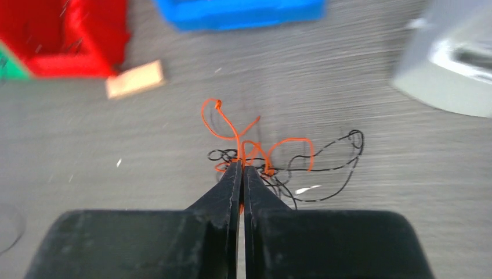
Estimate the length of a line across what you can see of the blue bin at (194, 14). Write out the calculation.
Physical size ≈ 15.3 cm
Edge pixels: (162, 15), (322, 15)
Apparent size = 322 - 162 = 160 px
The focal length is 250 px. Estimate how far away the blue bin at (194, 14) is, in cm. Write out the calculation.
Distance from the camera = focal length · physical size / apparent size = 250 · 15.3 / 160 = 23.9 cm
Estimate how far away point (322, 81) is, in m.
0.26
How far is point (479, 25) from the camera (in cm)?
15.3
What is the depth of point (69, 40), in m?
0.34
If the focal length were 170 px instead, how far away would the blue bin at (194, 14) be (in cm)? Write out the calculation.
Distance from the camera = focal length · physical size / apparent size = 170 · 15.3 / 160 = 16.3 cm
